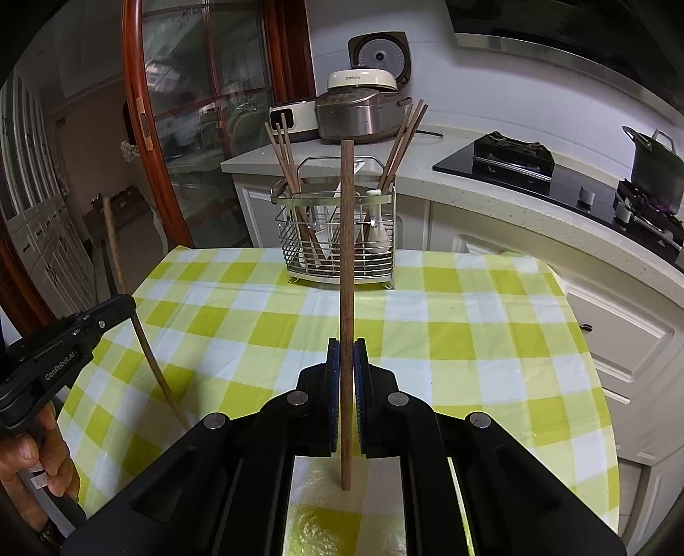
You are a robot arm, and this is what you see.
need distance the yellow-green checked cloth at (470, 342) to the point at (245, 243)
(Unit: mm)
1235
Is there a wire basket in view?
Yes, there is.
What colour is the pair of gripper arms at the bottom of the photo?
Mostly black.
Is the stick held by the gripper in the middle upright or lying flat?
The stick is being held upright.
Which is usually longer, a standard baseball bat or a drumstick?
A standard baseball bat is usually longer than a drumstick.
